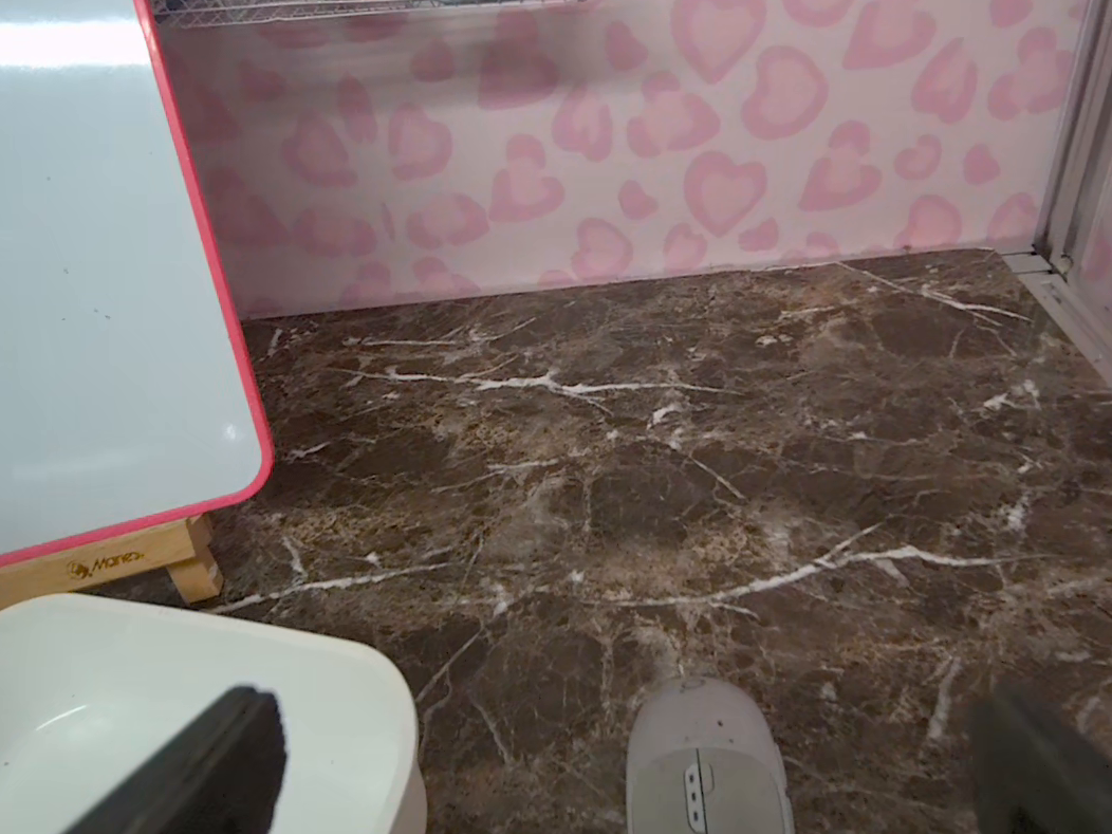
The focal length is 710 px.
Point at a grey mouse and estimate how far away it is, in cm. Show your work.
Pixel: (709, 807)
Edges: (627, 816), (791, 816)
Apparent size = 791 - 627 = 164 px
Physical size: about 6.1 cm
Distance = focal length * physical size / apparent size = 710 * 6.1 / 164 = 26.4 cm
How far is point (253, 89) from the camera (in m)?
0.590
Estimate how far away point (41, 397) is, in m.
0.374
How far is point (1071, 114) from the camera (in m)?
0.585
